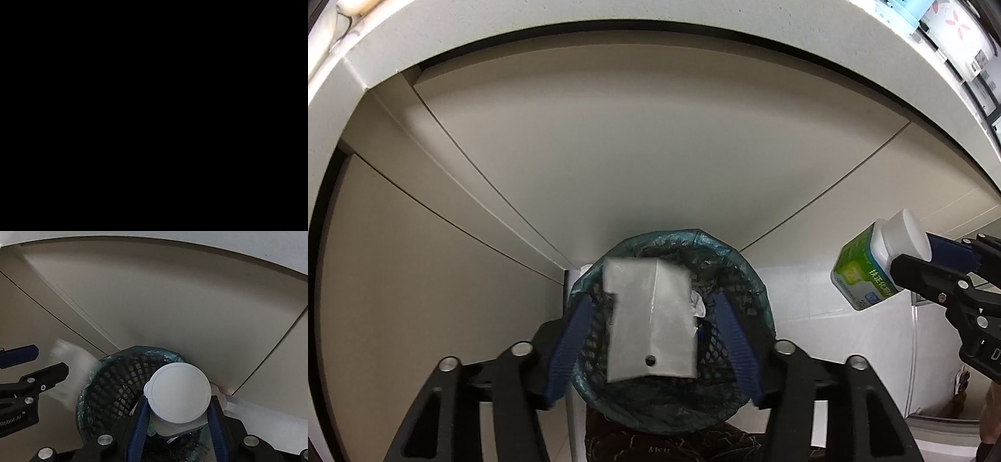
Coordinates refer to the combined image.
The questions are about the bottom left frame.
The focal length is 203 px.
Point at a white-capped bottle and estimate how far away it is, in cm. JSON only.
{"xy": [178, 393], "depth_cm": 11.1}
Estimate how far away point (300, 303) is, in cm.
14.8
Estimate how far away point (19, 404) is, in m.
0.10
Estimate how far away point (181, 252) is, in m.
0.15
